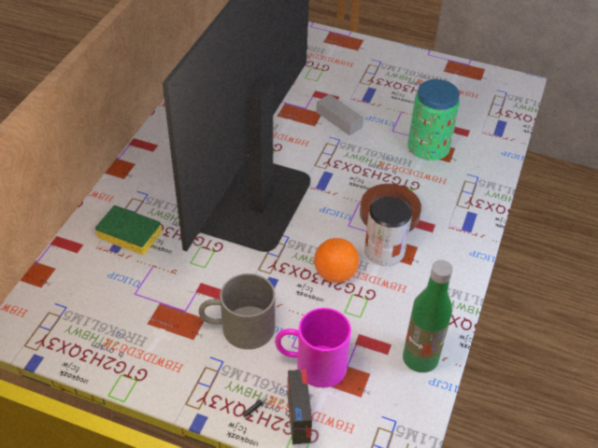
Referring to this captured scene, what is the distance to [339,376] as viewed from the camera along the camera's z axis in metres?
1.298

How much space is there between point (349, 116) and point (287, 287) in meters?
0.449

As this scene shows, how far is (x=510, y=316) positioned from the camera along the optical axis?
2.265 m

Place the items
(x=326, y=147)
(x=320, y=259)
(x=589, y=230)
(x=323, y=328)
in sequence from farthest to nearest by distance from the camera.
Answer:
(x=589, y=230) → (x=326, y=147) → (x=320, y=259) → (x=323, y=328)

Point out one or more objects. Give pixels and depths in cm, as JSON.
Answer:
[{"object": "sponge", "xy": [128, 230], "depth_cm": 148.2}, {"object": "can", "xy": [387, 231], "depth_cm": 140.6}]

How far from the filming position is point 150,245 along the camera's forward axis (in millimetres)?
1491

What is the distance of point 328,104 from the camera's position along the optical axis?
1.735 m

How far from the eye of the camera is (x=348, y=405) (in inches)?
50.55

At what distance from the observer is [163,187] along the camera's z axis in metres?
1.599

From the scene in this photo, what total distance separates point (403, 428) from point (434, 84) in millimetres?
687

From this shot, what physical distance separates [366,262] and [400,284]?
75mm

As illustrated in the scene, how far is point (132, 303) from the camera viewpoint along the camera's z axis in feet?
4.615

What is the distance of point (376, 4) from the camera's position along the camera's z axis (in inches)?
130.10

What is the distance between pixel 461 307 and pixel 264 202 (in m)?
0.410

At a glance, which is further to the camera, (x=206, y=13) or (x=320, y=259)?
(x=206, y=13)

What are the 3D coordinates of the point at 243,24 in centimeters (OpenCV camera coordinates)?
(-8.4, -30.3, 124.7)

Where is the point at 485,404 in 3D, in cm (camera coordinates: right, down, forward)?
(47.2, 45.7, 207.7)
